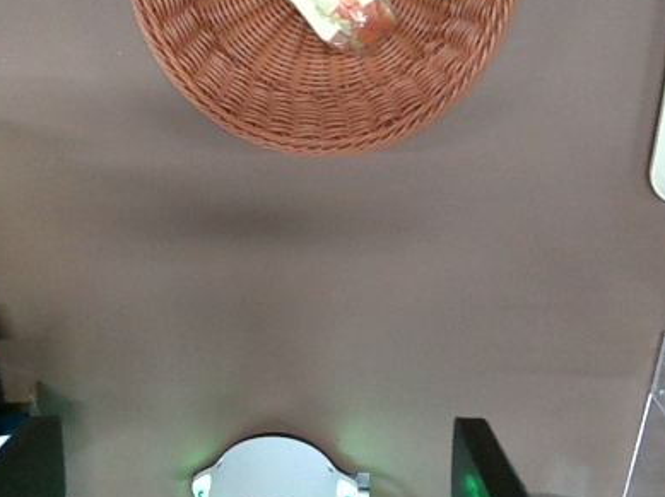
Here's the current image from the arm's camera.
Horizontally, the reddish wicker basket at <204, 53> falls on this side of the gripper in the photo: left
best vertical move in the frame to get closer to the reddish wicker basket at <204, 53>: up
